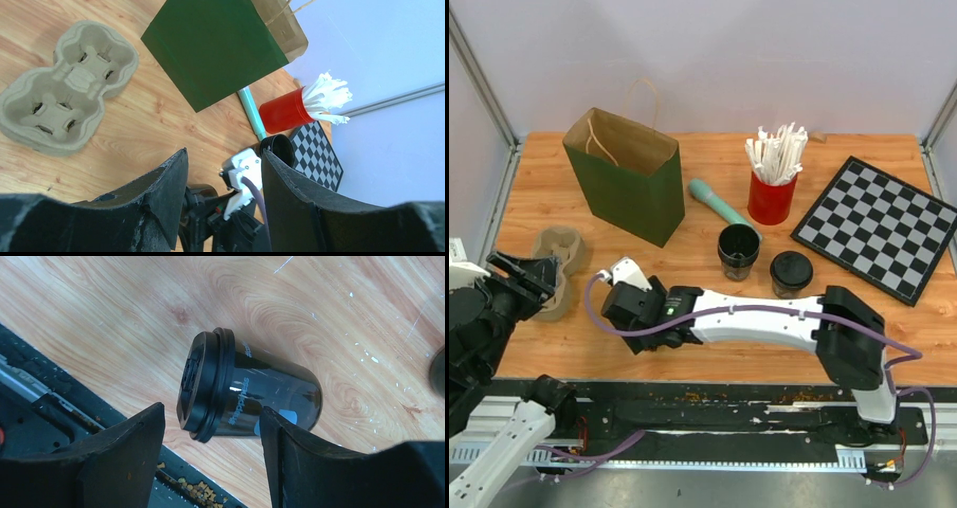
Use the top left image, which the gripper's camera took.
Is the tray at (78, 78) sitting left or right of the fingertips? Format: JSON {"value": "left"}
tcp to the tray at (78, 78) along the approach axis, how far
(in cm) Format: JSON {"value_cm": 17.6}
